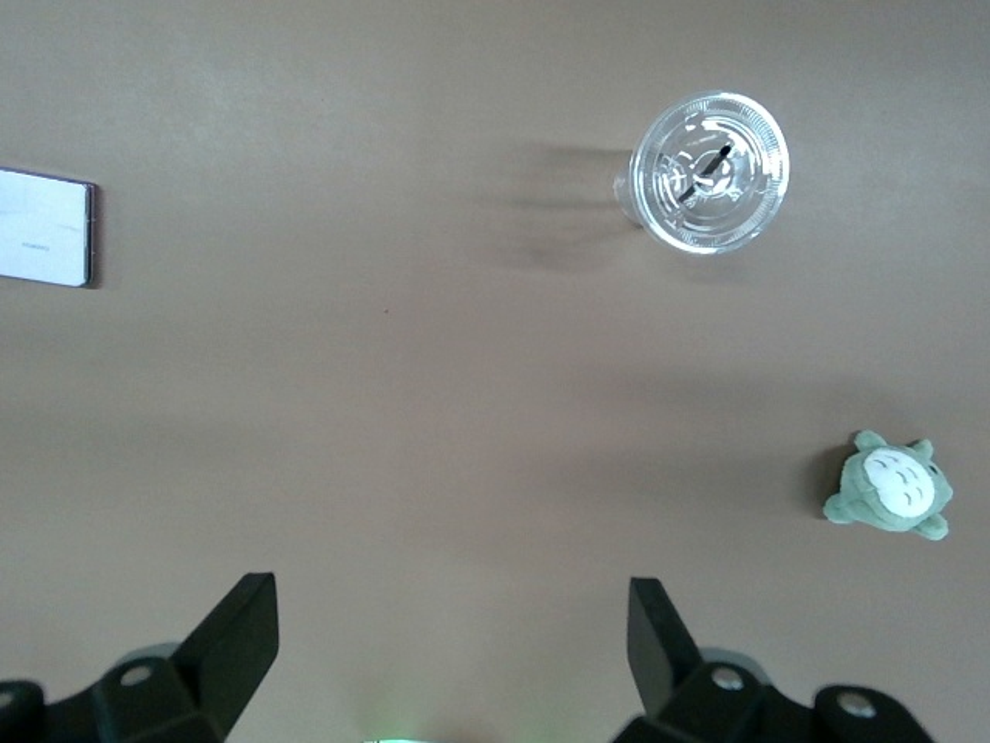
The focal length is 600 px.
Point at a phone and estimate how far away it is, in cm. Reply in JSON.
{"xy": [45, 228], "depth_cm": 48.2}
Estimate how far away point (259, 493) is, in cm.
56.5
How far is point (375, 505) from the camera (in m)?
0.57
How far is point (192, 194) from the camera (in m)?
0.50
